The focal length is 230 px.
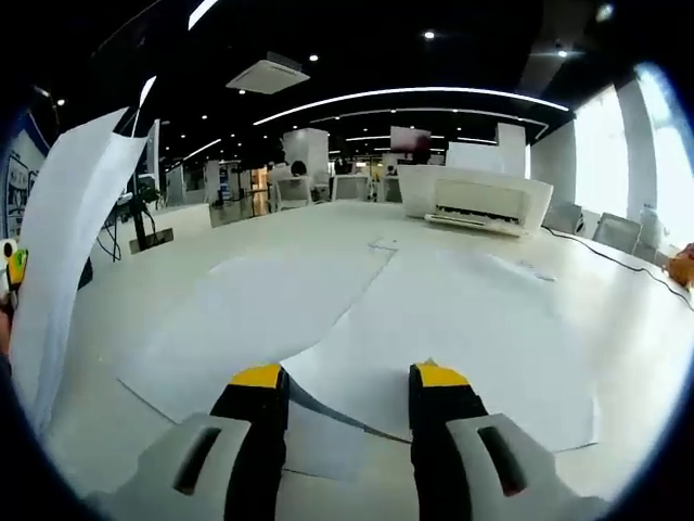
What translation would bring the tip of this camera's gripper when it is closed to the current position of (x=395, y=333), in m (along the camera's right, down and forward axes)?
(0.023, -0.006, 0.027)

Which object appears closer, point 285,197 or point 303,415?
point 303,415

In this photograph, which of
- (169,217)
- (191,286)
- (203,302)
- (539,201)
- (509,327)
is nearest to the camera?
(509,327)

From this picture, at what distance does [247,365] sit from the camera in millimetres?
122

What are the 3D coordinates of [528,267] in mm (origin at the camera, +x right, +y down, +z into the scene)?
(276, 5, 268)

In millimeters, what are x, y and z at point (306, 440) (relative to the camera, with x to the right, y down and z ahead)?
(-18, 79, 79)

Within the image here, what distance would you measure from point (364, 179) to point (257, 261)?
246.0 centimetres

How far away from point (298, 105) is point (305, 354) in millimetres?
5089

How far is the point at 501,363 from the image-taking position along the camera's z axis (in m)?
0.11

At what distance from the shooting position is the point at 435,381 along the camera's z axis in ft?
0.26

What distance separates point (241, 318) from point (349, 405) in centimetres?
11.6

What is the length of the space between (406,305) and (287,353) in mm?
106

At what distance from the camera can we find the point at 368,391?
10.8cm

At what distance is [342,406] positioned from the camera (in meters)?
0.10

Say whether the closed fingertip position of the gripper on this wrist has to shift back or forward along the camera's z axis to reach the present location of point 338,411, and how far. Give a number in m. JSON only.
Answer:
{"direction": "back", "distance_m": 0.032}

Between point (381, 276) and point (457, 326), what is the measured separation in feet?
0.36

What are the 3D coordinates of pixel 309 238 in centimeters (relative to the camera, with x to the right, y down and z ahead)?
(-6.9, -4.7, 40.9)

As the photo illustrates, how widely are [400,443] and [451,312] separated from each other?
0.13 m

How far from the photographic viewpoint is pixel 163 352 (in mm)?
118

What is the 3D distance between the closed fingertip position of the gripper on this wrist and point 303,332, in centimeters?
5.3

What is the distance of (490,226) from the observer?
1.465 feet

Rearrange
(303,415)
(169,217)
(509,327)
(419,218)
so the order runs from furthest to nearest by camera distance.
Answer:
(169,217) → (419,218) → (509,327) → (303,415)

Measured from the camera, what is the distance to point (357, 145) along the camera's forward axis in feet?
17.56

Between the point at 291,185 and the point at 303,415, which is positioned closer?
the point at 303,415

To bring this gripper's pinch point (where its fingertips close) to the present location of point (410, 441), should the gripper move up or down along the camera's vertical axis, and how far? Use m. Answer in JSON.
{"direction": "down", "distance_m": 0.024}

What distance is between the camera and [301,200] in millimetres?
2733

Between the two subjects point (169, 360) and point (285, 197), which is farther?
point (285, 197)
